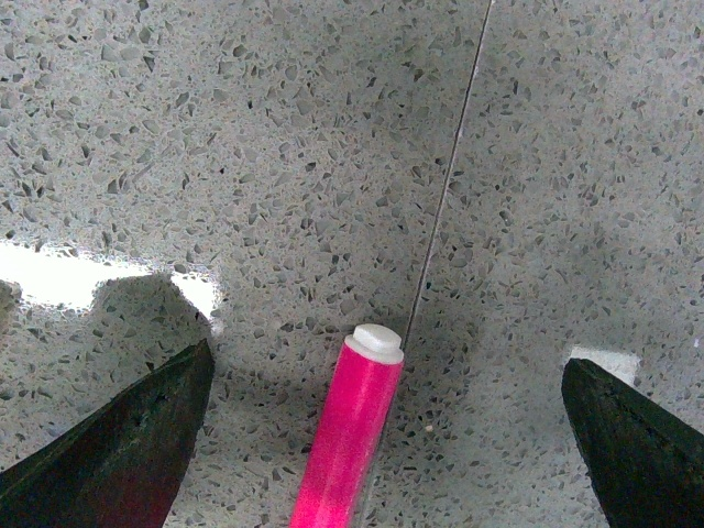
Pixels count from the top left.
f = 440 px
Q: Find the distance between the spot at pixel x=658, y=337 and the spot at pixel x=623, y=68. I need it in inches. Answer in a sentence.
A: The distance separating the spot at pixel x=658, y=337 and the spot at pixel x=623, y=68 is roughly 3.1 inches.
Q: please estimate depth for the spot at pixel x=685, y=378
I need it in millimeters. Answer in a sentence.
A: In this image, the depth of the spot at pixel x=685, y=378 is roughly 137 millimeters.
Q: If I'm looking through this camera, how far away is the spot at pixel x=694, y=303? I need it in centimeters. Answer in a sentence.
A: Along the camera's viewing axis, the spot at pixel x=694, y=303 is 13.3 centimeters out.
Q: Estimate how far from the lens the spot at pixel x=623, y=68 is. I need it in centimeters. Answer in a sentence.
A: The spot at pixel x=623, y=68 sits 11.6 centimeters from the camera.
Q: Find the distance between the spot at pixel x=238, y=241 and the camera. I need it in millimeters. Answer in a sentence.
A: The depth of the spot at pixel x=238, y=241 is 99 millimeters.
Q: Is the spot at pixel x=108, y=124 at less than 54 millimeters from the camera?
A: no
